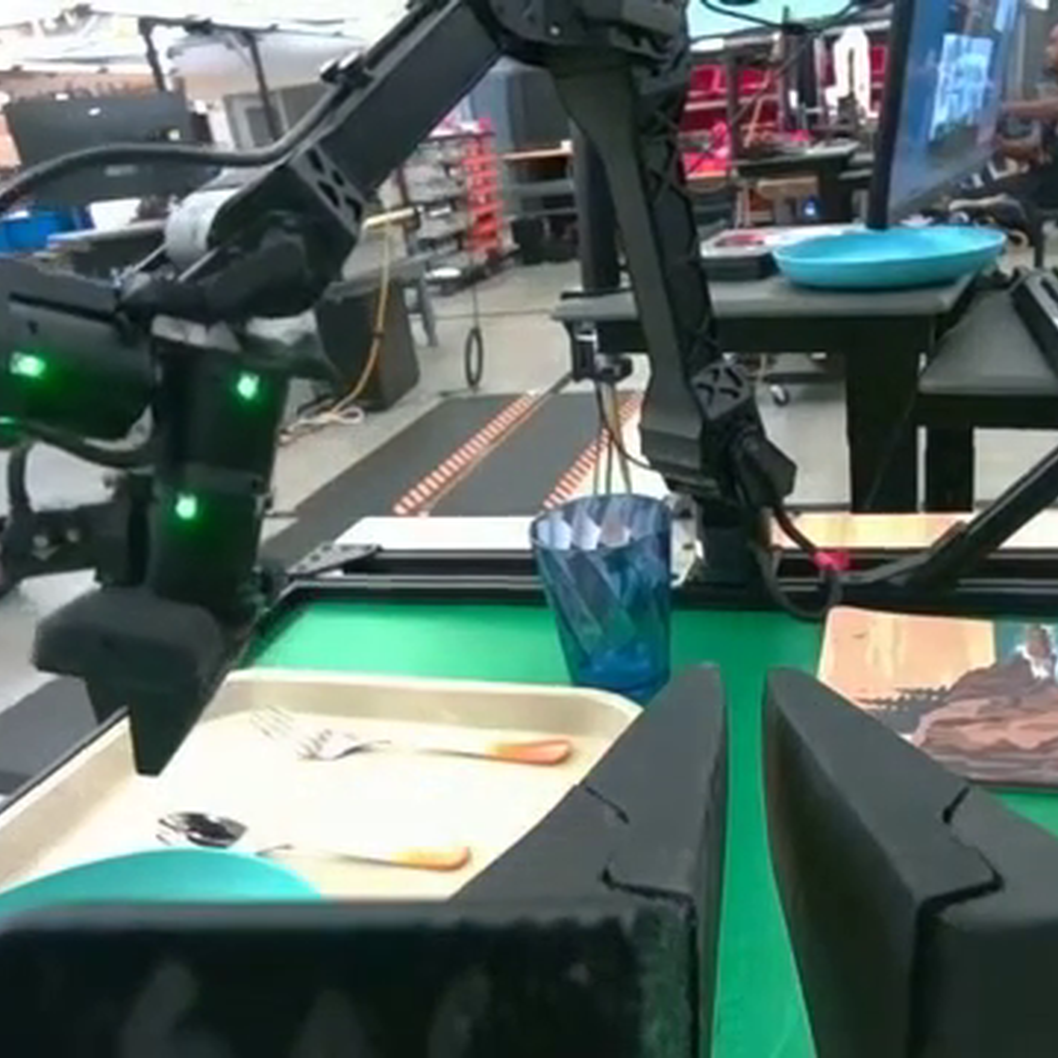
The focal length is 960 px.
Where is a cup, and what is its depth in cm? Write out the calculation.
Position in the image: (601, 533)
Edges: (548, 598), (671, 598)
Size in pixels = 671 − 548 = 123 px
Physical size ≈ 7.6 cm
Depth = focal length × physical size / size in pixels = 960 × 7.6 / 123 = 59.3 cm
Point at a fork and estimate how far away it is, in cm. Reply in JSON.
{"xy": [318, 745], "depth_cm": 59.4}
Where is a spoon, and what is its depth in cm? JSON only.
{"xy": [418, 856], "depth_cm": 49.1}
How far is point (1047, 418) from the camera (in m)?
0.931
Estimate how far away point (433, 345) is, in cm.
544.6
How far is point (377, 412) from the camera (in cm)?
466.2
